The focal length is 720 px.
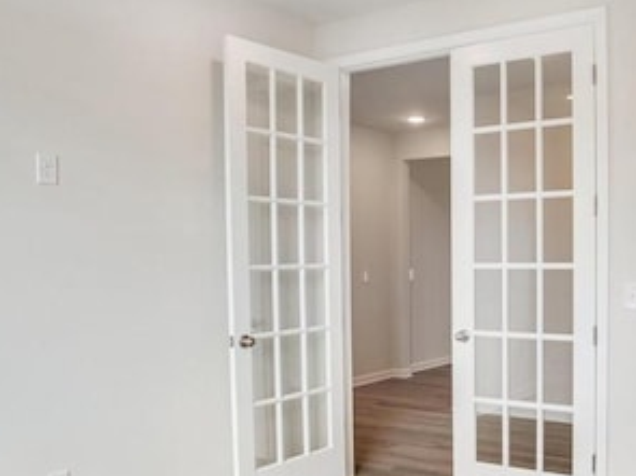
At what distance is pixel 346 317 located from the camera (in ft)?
13.6

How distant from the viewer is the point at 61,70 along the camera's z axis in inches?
125

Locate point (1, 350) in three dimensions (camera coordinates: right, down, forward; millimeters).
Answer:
(-1168, 435, 2918)

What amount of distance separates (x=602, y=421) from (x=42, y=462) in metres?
2.38

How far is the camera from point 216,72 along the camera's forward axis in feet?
12.3

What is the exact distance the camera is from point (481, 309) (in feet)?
11.7

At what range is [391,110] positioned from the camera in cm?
668

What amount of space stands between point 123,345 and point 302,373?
3.28 ft

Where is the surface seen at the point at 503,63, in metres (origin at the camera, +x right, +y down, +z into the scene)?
(0.91, -0.85, 3.48)

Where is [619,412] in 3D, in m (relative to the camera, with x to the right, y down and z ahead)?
(1.37, 0.79, 3.03)

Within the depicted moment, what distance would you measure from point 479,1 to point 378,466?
2766 millimetres

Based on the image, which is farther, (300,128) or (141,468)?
(300,128)

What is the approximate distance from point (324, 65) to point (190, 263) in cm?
133

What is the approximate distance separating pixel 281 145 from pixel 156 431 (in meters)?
1.57

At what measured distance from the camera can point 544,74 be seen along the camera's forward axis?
336 cm

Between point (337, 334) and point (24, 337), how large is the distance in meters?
1.65

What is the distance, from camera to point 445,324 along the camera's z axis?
8.44 metres

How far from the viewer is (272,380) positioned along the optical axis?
377cm

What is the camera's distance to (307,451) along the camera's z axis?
3883 mm

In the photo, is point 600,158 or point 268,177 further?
point 268,177
